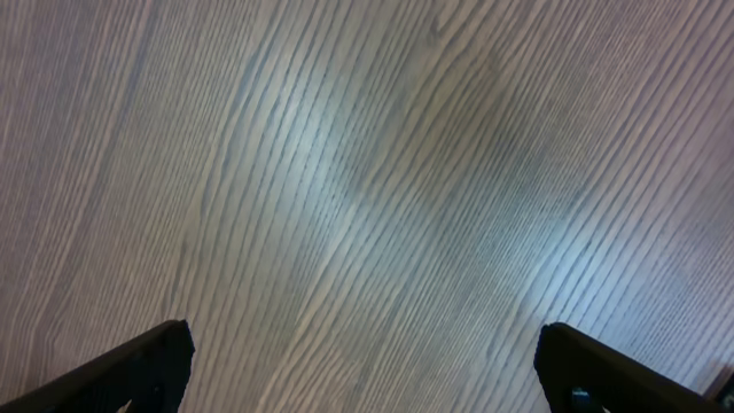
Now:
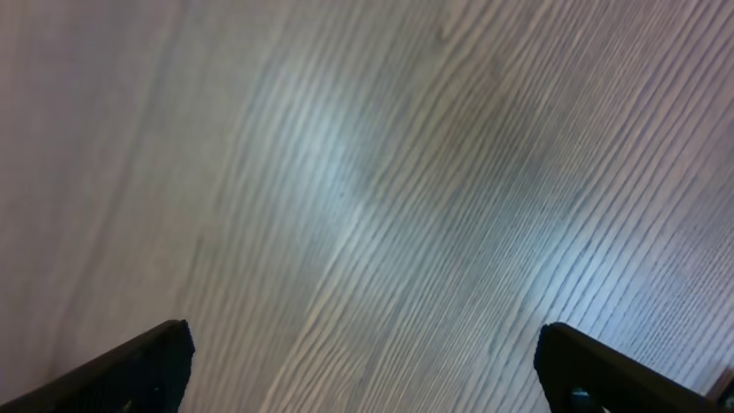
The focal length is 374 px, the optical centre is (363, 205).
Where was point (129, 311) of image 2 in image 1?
[110, 320]
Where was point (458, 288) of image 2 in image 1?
[455, 291]
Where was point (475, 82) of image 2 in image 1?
[472, 76]
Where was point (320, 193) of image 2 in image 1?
[310, 194]
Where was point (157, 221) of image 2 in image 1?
[138, 226]
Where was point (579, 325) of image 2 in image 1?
[579, 325]
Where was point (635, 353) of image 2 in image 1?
[635, 353]
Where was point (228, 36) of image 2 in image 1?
[209, 28]
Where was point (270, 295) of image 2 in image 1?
[259, 301]
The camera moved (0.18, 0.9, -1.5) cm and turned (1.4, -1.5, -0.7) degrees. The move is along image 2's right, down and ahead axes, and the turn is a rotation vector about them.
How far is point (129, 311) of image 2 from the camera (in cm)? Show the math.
In image 1: (110, 320)
Lens distortion: small
Corrected for the turn = (110, 320) rotated by (-1.4, 1.5, 0.7) degrees = (121, 325)
Shift in y = 325 - 311 = 14 px
Pixels from centre = 325 - 205 = 120 px
Depth = (focal length * move down - pixels from centre * move ahead) / shift = (374 * 0.9 - 120 * (-1.5)) / 14 = (336.6 - (-180)) / 14 = 516.6 / 14 = 36.9 cm
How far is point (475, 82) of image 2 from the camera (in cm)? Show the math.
In image 1: (472, 76)
Lens distortion: small
Corrected for the turn = (472, 76) rotated by (-1.4, 1.5, 0.7) degrees = (483, 87)
Shift in x = 483 - 475 = 8 px, too small to triangulate
Estimated depth: about 30.4 cm
